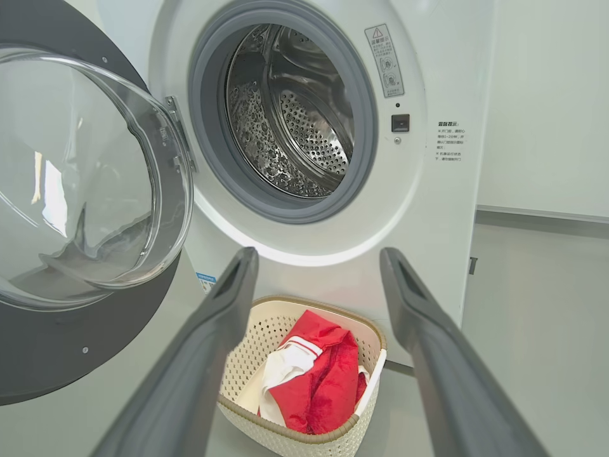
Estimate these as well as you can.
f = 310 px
Comparing the white washing machine at pixel (439, 210) and the spot at (224, 100), the more distant object is the spot at (224, 100).
From the lens, the spot at (451, 389) is about 64 mm away.
Between the spot at (457, 366) and the spot at (327, 270), the one that lies farther from the camera is the spot at (327, 270).
The actual distance between the spot at (451, 389) and the white washing machine at pixel (439, 210) is close to 396 mm.
The spot at (413, 109) appears at a camera distance of 399 mm.
Between the spot at (457, 366) and the spot at (224, 100), the distance is 568 mm.
Along the camera's viewing axis, the spot at (132, 30) is 496 mm out.
The spot at (548, 429) sits 471 mm from the camera.
